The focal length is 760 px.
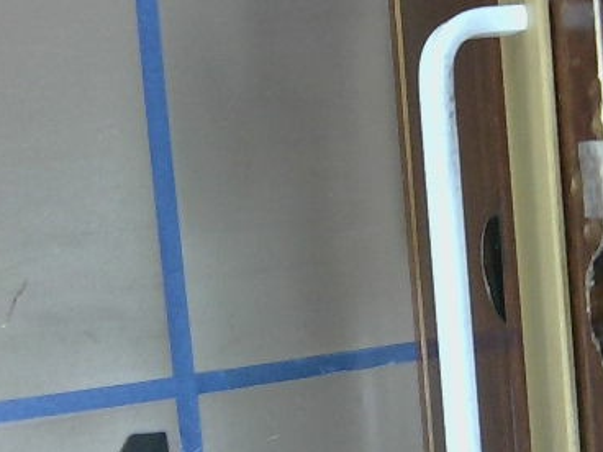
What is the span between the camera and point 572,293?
213 millimetres

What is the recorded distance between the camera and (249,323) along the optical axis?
1.226ft

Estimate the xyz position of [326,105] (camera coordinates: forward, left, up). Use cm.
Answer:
(37.1, -1.2, 5.9)

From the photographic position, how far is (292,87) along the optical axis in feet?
1.21

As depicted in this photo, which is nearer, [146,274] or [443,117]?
[443,117]

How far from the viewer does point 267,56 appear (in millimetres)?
364

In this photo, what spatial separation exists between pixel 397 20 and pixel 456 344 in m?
0.19

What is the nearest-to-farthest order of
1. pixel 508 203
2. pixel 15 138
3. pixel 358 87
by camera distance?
pixel 508 203, pixel 15 138, pixel 358 87

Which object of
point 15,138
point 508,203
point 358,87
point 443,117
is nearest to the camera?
point 443,117

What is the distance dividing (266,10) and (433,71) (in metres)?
0.17

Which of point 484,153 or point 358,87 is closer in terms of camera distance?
point 484,153

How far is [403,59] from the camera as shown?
1.175 feet

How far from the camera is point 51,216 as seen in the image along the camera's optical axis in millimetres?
355

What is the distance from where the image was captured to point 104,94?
1.161 feet

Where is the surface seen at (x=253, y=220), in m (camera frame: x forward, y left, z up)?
(0.370, 0.023, 0.003)

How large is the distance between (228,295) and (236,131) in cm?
7.9

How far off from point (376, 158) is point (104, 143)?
13.1 cm

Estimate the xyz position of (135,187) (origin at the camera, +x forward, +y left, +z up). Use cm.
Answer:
(36.0, 7.8, 1.8)

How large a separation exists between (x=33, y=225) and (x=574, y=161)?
0.814 feet

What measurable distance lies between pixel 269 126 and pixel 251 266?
0.223 ft

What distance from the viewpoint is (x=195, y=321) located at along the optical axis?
1.213 ft

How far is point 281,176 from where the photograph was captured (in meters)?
0.37

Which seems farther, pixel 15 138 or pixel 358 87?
pixel 358 87
